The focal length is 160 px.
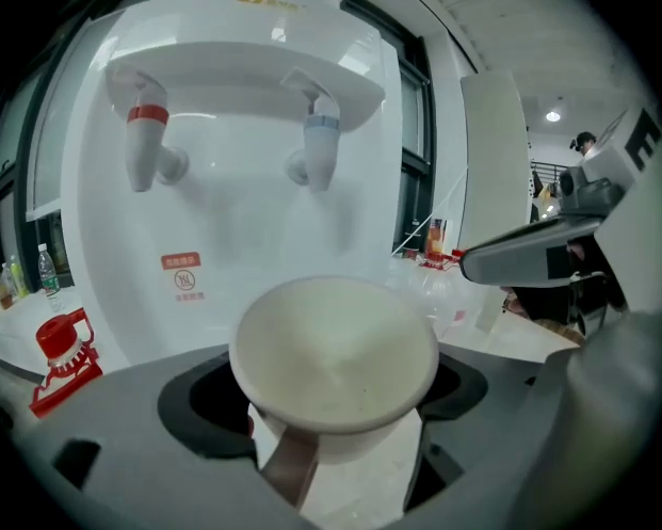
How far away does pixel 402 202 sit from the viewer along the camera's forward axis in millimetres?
1249

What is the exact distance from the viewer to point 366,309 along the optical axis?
0.328 ft

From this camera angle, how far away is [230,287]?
0.122m

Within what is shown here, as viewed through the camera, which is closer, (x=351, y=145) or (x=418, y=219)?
(x=351, y=145)

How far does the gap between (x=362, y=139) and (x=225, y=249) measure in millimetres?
154

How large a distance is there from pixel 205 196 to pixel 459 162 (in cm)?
140.3

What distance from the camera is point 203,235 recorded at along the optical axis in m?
0.102

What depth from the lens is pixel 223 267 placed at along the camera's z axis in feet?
0.378

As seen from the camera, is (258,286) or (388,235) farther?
(388,235)

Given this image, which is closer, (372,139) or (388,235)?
(372,139)

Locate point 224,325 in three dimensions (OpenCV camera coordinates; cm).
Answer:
(-9.7, 5.6, 12.6)

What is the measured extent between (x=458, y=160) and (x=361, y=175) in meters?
1.283

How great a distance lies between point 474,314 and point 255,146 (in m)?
0.758

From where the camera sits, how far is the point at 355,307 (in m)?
0.101

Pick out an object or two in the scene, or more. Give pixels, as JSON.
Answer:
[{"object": "white water dispenser", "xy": [235, 194]}, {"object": "cup", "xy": [335, 358]}]

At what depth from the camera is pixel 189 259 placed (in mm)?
102

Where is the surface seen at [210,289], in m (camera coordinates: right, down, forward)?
(-0.099, 0.020, 0.114)

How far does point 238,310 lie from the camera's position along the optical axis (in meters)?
0.129
